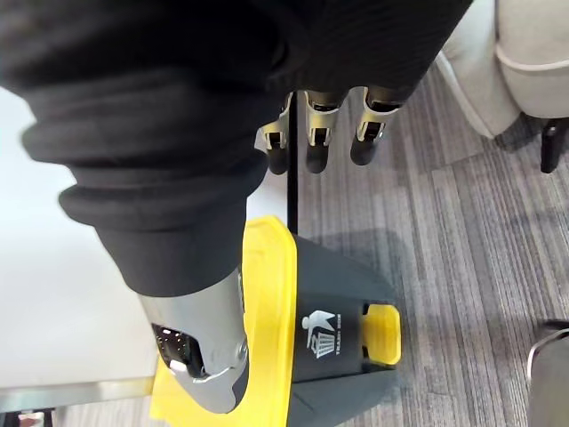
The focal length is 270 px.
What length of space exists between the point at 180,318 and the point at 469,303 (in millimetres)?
622

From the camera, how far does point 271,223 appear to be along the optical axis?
15.53 inches

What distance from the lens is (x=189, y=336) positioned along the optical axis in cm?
6.5

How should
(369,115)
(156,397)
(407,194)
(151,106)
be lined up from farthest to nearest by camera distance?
(407,194) → (156,397) → (369,115) → (151,106)

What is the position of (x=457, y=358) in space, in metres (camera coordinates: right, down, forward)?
(0.345, 0.260, 0.514)

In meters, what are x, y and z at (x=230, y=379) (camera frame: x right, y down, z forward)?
(-0.013, 0.044, 0.076)

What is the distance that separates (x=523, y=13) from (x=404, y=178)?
0.43m

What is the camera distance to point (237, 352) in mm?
75

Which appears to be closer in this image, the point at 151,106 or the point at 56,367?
the point at 151,106

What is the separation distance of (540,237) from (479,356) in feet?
0.79

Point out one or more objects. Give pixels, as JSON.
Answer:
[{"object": "can", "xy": [329, 302]}]

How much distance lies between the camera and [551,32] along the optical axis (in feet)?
0.90

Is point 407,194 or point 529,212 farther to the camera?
point 407,194

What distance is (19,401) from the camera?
378 mm

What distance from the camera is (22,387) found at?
38.6cm

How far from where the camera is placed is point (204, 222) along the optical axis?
0.183 ft

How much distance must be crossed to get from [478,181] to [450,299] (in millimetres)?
253

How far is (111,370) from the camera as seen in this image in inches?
18.36
